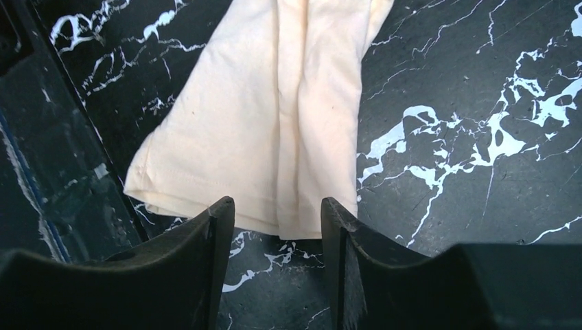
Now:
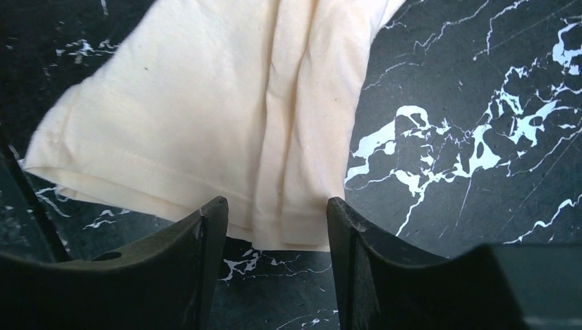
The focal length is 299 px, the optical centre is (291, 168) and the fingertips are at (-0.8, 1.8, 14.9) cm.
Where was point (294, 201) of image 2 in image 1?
[308, 196]
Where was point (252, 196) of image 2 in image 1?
[276, 196]
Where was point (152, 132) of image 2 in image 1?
[201, 157]
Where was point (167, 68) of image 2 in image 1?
[207, 109]
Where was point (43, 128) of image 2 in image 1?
[133, 164]
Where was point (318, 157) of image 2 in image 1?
[323, 157]
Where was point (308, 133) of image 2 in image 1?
[311, 138]
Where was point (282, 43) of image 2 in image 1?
[284, 73]
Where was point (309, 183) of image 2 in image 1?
[318, 180]
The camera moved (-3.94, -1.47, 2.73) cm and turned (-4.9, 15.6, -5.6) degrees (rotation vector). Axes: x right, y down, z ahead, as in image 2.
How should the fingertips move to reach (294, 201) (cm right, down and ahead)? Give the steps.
In image 1: (308, 196)
Lens distortion: small
Without the rotation = (308, 196) rotated by (4.9, -15.6, 5.6) degrees = (224, 168)
Disparity in x = 224 − 294 = -70 px
Pixels from centre = 224 − 291 = -67 px
Depth = (focal length × move right − pixels from centre × move ahead) / disparity = (299 × (-3.94) − (-67) × 2.73) / (-70) = (-1178.06 − (-182.91)) / (-70) = -995.15 / (-70) = 14.2 cm
Right of the camera = (x − centre x) × depth / focal length = (294 − 291) × 14.2 / 299 = 0.1 cm
Down from the camera = (y − centre y) × depth / focal length = (201 − 168) × 14.2 / 299 = 1.6 cm
From the fingertips = (right, down, depth) − fingertips = (0.1, 1.6, 14.2) − (-0.8, 1.8, 14.9) = (0.9, -0.2, -0.7) cm
Between the fingers? yes
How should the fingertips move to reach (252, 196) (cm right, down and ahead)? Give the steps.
In image 1: (276, 196)
Lens distortion: small
Without the rotation = (276, 196) rotated by (4.9, -15.6, 5.6) degrees = (190, 165)
Disparity in x = 190 − 252 = -62 px
Pixels from centre = 190 − 291 = -101 px
Depth = (focal length × move right − pixels from centre × move ahead) / disparity = (299 × (-3.94) − (-101) × 2.73) / (-62) = (-1178.06 − (-275.73)) / (-62) = -902.33 / (-62) = 14.6 cm
Right of the camera = (x − centre x) × depth / focal length = (252 − 291) × 14.6 / 299 = -1.9 cm
Down from the camera = (y − centre y) × depth / focal length = (196 − 168) × 14.6 / 299 = 1.4 cm
From the fingertips = (right, down, depth) − fingertips = (-1.9, 1.4, 14.6) − (-0.8, 1.8, 14.9) = (-1.1, -0.4, -0.3) cm
Between the fingers? yes
